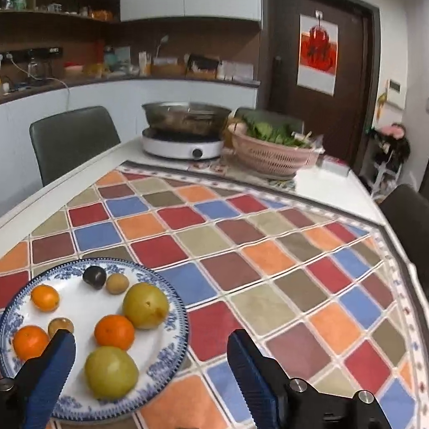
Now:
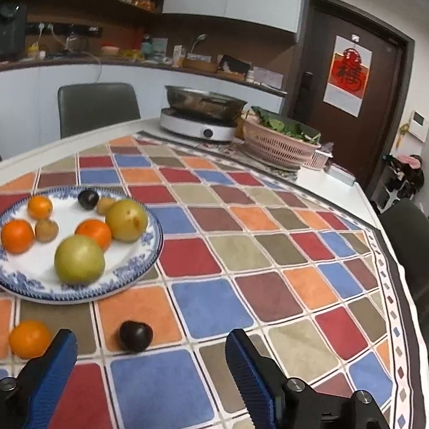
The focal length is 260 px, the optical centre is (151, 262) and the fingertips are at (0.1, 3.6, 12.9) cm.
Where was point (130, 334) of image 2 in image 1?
out of view
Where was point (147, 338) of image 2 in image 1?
out of view
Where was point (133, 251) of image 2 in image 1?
[160, 340]
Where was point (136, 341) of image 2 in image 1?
out of view
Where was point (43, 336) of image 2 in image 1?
out of view
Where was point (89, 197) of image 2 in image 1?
[95, 276]
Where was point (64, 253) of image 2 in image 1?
[95, 370]
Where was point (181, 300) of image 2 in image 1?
[219, 385]
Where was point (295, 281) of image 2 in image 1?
[321, 326]
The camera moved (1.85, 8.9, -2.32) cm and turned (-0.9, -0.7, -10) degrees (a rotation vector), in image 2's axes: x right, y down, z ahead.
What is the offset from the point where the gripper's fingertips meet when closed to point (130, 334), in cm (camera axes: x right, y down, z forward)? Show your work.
Match in image 1: out of view, so can't triangulate
Depth ≈ 19.4 cm
Right of the camera = (x - centre x) × depth / focal length = (130 - 151) × 19.4 / 260 = -1.6 cm
Down from the camera = (y - centre y) × depth / focal length = (334 - 262) × 19.4 / 260 = 5.4 cm
Offset = (right, down, depth) - fingertips = (-1.6, 5.4, 19.4) - (0.1, 3.6, 12.9) = (-1.7, 1.8, 6.5) cm
Would the fingertips close on that exact spot? no
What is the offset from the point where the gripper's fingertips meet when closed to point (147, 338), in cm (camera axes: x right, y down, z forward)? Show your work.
Match in image 1: out of view, so can't triangulate
Depth ≈ 19.6 cm
Right of the camera ≈ -0.3 cm
Down from the camera ≈ 5.9 cm
Offset = (right, down, depth) - fingertips = (-0.3, 5.9, 19.6) - (0.1, 3.6, 12.9) = (-0.4, 2.3, 6.7) cm
Would the fingertips close on that exact spot? no
